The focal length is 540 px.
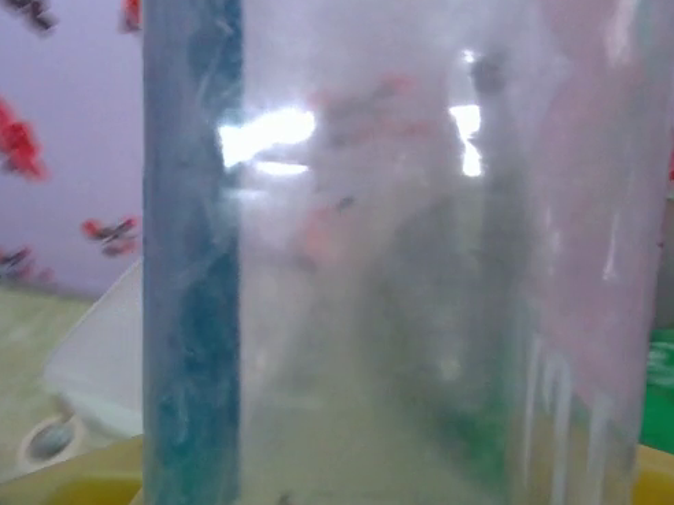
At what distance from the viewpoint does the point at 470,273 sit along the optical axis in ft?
0.20

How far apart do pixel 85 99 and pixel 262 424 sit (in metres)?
0.63

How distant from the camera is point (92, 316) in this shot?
0.61 metres

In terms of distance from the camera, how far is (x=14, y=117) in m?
0.65

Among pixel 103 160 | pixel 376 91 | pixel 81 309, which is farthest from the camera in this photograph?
pixel 81 309

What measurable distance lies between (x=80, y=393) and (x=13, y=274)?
44.6 cm

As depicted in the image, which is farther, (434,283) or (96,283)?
(96,283)

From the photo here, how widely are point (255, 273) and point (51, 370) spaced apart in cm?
58.7

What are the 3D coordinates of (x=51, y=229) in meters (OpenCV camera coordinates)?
(-0.407, -0.034, 0.769)

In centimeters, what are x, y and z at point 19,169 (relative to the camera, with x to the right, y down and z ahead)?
(-41.7, -11.0, 70.6)

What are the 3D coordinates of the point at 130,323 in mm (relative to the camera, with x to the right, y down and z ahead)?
(-228, 79, 600)

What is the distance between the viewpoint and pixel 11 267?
86.6 cm

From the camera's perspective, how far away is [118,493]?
0.07m

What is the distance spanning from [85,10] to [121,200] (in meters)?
0.24

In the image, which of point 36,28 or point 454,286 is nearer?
point 454,286

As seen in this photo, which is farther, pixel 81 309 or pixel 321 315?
pixel 81 309

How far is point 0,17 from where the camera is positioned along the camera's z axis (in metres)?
0.56

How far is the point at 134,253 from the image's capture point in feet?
2.43

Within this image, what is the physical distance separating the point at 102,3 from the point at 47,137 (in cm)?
21.4

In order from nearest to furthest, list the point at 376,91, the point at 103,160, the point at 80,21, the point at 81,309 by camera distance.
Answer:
the point at 376,91 < the point at 80,21 < the point at 103,160 < the point at 81,309

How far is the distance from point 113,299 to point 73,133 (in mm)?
203

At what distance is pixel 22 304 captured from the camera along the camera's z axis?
796 mm

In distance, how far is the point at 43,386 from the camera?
2.198 ft
